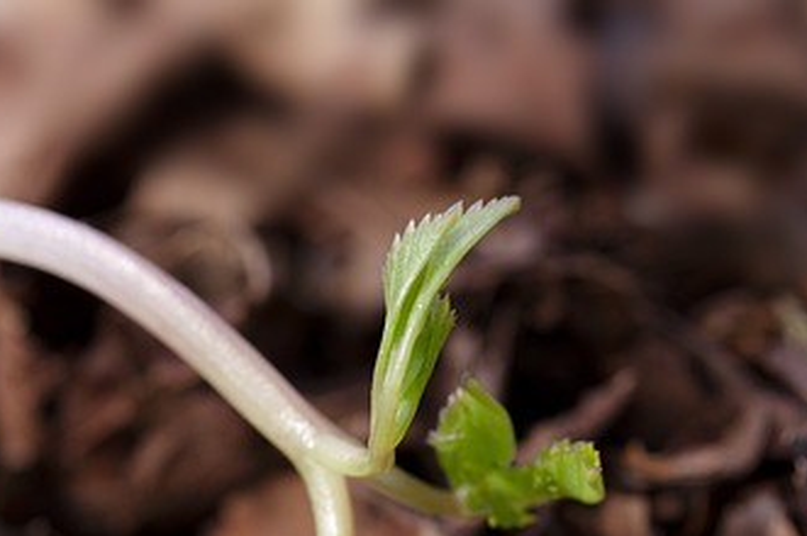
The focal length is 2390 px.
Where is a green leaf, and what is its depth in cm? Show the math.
Location: (420, 313)
Endpoints: (371, 454), (459, 203)
Apparent size = sqrt((459 - 371)**2 + (454 - 203)**2) = 266 px
Physical size ~ 1.5 cm
Depth = focal length * physical size / apparent size = 2390 * 1.5 / 266 = 13.5 cm
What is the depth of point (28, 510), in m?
0.166
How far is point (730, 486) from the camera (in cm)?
15.4
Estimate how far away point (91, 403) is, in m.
0.164
